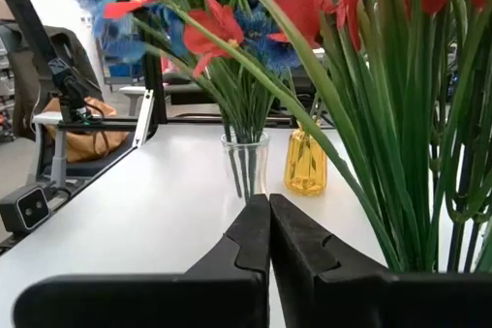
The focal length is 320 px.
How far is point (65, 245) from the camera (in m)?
0.37
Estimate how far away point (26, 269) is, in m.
0.33
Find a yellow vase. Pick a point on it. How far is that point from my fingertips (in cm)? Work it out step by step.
Where the fingertips would meet: at (268, 209), depth ≈ 10.9 cm
Yellow vase: at (306, 159), depth ≈ 45.6 cm
Ahead = object depth − fingertip depth = 45.6 − 10.9 = 34.7 cm
Right of the fingertips ≈ 8.9 cm
Down from the fingertips ≈ -1.4 cm
Distance = √(ahead² + right² + down²) = √(34.7² + 8.9² + (-1.4)²) = 35.9 cm
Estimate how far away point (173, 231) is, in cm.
39.5
